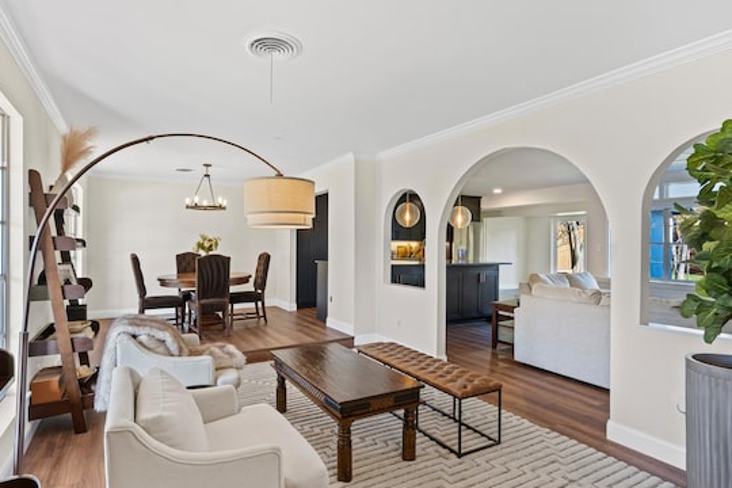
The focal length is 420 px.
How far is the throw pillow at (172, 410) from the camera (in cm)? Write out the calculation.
Endpoints: (138, 384), (208, 450)
Physical size ≈ 38.6 cm
Apparent size = √((208 - 138)² + (450 - 384)²) = 96 px
Distance = focal length · physical size / apparent size = 420 · 38.6 / 96 = 168.9 cm
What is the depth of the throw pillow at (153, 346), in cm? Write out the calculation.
Endpoints: (135, 338), (171, 352)
Physical size ≈ 26.9 cm
Apparent size = √((171 - 135)² + (352 - 338)²) = 39 px
Distance = focal length · physical size / apparent size = 420 · 26.9 / 39 = 289.7 cm
